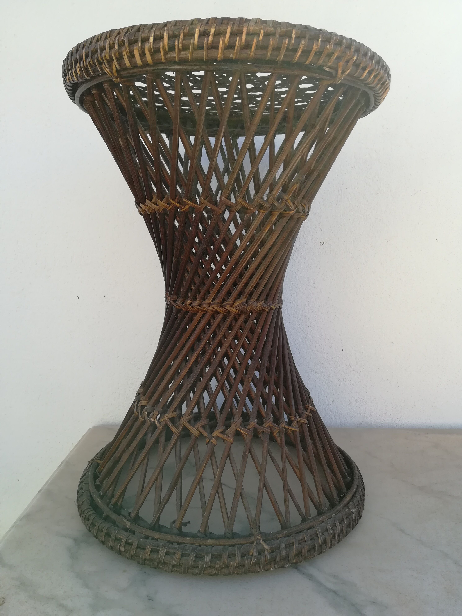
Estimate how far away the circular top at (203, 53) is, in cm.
48.3
